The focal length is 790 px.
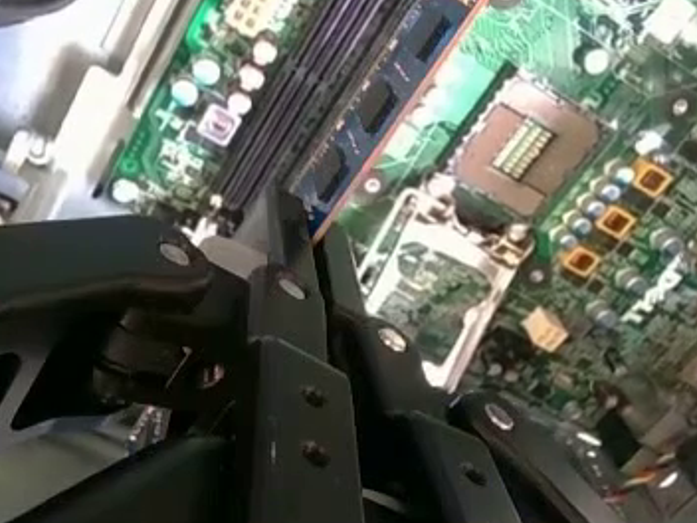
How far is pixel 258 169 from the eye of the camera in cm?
26.1

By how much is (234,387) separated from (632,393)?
10.70 inches

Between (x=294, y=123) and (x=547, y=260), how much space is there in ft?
0.363

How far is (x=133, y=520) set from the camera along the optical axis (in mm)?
71

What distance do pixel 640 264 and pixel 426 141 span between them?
0.099 meters

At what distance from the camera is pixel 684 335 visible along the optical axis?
0.326m

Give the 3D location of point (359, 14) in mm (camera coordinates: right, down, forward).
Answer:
(3, -75, 241)

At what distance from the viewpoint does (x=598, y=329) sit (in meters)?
0.319

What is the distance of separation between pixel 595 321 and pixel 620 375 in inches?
1.13

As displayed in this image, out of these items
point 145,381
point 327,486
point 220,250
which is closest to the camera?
point 327,486

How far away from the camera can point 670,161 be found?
28.5 centimetres

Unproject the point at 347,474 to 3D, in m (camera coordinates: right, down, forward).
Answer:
(0.000, 0.022, 0.082)

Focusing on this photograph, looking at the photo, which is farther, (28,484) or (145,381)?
(28,484)

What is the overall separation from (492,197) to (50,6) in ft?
0.526

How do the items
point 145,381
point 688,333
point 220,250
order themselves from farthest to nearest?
point 688,333
point 220,250
point 145,381

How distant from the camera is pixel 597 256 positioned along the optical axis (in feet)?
0.963

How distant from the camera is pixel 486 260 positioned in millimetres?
289

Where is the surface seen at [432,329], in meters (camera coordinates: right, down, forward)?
(0.032, 0.027, 0.309)

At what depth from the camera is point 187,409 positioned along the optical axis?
0.108 metres

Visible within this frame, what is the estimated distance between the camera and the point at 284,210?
5.93 inches

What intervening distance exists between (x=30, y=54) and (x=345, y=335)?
18.3 cm

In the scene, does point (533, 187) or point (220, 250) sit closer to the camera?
point (220, 250)

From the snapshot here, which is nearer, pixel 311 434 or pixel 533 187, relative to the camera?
pixel 311 434
